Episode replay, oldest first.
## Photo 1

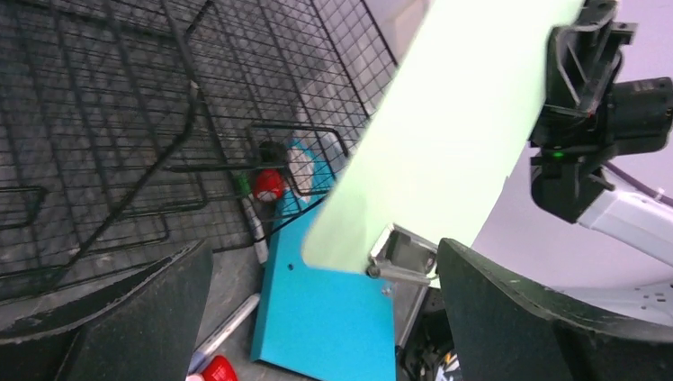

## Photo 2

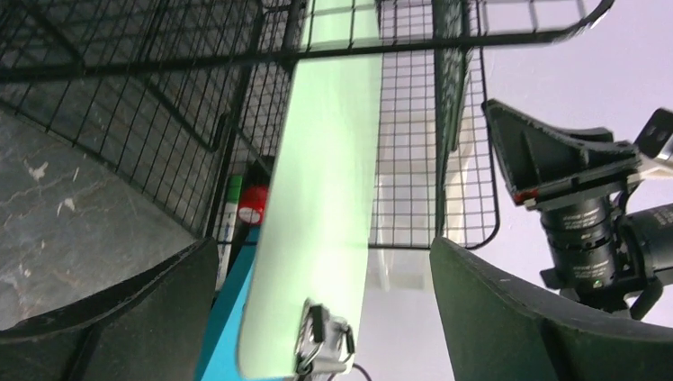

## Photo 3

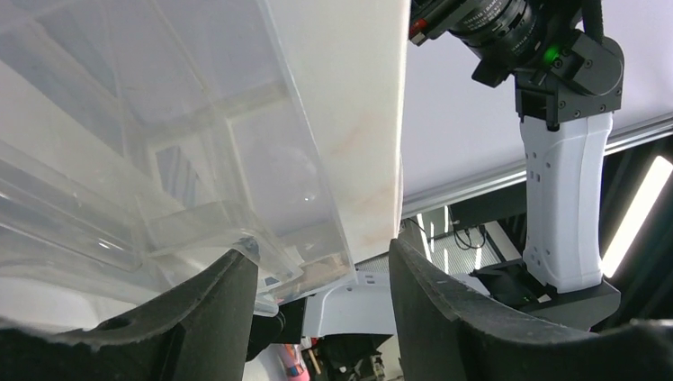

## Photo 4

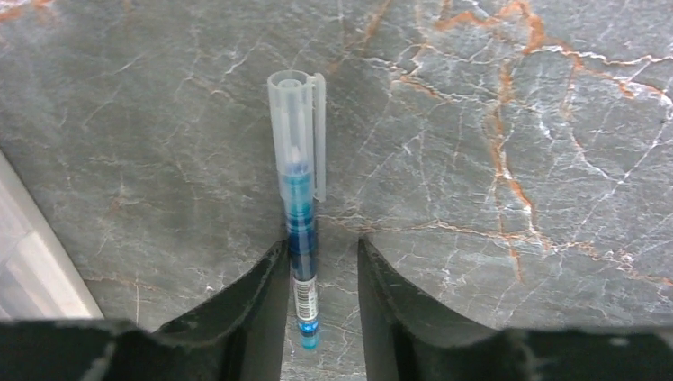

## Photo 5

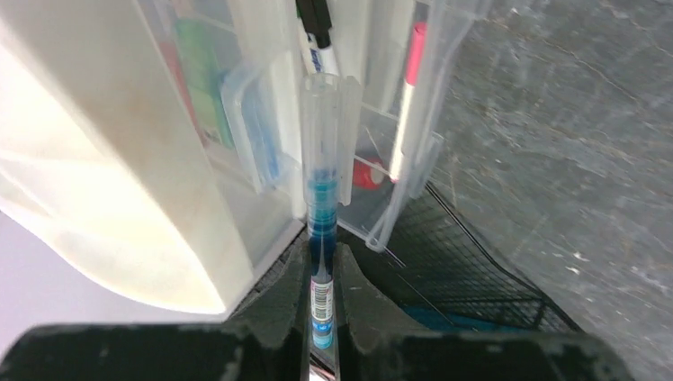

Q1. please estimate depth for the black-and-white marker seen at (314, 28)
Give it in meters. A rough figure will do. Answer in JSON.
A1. {"estimate_m": 0.21}

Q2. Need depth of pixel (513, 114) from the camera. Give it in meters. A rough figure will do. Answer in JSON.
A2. {"estimate_m": 0.29}

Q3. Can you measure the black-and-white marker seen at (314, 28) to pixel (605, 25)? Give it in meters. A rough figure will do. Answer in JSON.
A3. {"estimate_m": 0.16}

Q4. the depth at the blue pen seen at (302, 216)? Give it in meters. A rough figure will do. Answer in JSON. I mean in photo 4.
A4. {"estimate_m": 0.13}

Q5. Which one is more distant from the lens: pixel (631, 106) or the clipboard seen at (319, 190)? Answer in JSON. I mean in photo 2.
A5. {"estimate": "pixel (631, 106)"}

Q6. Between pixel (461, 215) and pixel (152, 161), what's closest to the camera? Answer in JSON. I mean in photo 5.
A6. {"estimate": "pixel (152, 161)"}

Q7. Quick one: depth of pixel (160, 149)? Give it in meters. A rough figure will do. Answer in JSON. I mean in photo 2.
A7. {"estimate_m": 0.29}

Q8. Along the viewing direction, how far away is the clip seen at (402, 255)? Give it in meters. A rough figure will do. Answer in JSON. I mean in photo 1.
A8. {"estimate_m": 0.20}

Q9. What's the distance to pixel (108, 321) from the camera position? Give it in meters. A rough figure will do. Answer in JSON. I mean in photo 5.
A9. {"estimate_m": 0.58}

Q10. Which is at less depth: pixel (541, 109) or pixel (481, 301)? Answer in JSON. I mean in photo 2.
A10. {"estimate": "pixel (481, 301)"}

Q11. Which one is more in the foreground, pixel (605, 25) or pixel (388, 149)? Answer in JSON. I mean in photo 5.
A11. {"estimate": "pixel (605, 25)"}

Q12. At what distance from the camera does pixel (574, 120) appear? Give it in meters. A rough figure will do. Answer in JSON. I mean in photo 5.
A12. {"estimate_m": 0.27}

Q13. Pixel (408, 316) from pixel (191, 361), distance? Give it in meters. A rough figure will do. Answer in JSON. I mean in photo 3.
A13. {"estimate_m": 0.06}

